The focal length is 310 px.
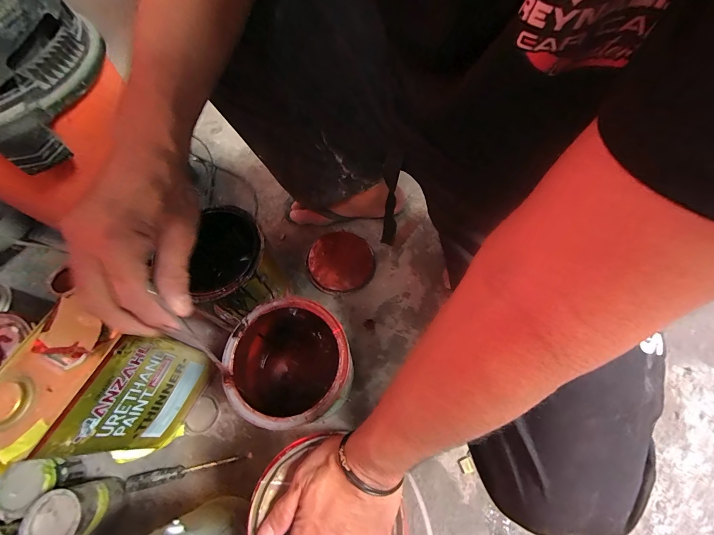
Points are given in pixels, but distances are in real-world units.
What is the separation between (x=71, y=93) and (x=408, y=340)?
64.6cm

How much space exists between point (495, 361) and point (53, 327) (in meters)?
0.460

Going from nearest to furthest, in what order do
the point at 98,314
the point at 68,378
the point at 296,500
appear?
the point at 98,314
the point at 296,500
the point at 68,378

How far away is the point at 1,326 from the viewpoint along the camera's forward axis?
0.412m

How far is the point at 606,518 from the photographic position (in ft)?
0.795

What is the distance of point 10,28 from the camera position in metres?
0.360

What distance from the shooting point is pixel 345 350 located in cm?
40.6

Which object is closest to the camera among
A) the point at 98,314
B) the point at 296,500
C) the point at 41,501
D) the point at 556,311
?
the point at 556,311

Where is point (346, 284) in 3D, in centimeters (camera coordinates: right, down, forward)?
(-2.3, 3.5, 64.5)

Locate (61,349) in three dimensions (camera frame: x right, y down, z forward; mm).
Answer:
(-330, 92, 349)

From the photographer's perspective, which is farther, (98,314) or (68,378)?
(68,378)

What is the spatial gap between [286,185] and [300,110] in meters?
0.192

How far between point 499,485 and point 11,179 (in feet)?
2.395

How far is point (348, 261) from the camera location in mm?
665

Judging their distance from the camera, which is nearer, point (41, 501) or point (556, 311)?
point (556, 311)

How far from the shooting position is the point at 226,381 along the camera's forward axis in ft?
1.297

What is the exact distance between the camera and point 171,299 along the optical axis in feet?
0.837

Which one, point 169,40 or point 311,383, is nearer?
point 169,40

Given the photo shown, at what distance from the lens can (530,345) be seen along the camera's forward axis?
135mm

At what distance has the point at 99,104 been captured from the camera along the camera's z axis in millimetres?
474

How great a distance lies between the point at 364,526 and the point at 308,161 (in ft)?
1.683

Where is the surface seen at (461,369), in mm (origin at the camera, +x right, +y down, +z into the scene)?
(55, 54, 166)
